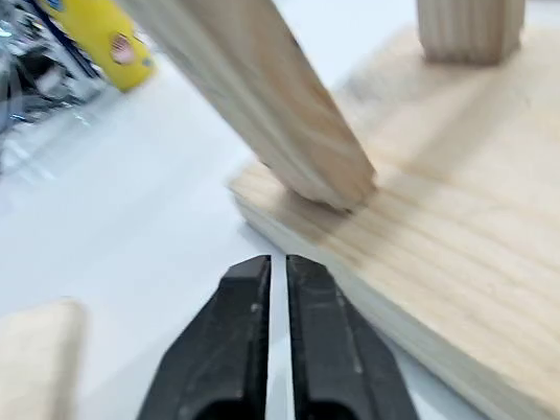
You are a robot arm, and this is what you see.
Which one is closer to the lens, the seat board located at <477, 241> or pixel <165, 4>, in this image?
pixel <165, 4>
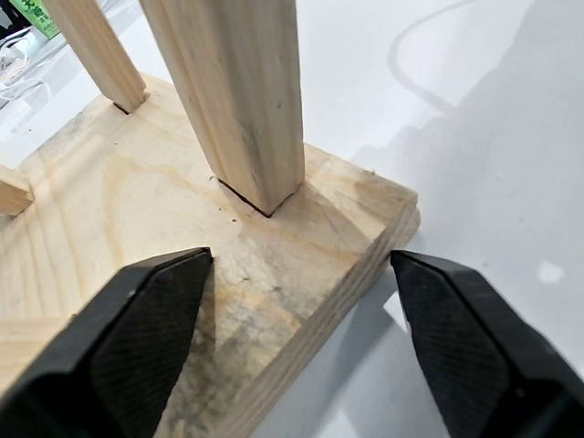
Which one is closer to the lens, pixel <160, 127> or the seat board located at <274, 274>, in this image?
seat board located at <274, 274>
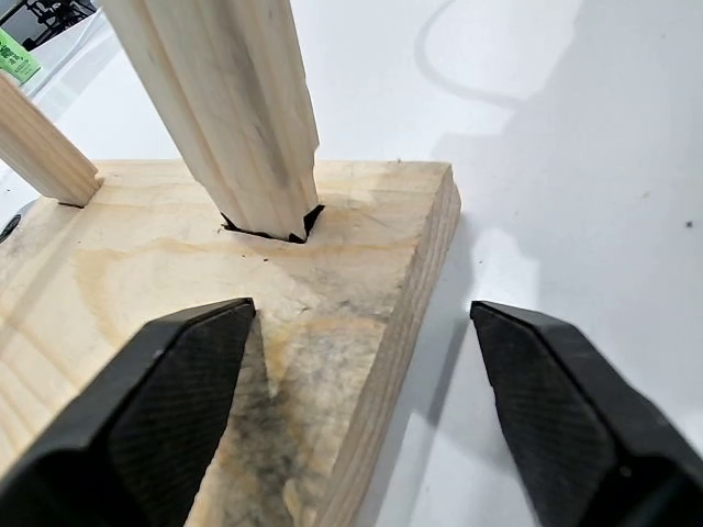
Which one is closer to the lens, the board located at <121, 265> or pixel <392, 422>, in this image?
pixel <392, 422>
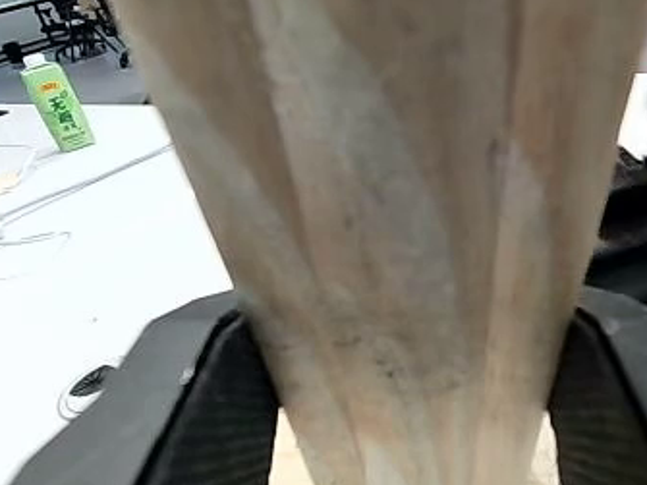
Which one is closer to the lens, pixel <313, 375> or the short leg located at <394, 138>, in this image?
short leg located at <394, 138>
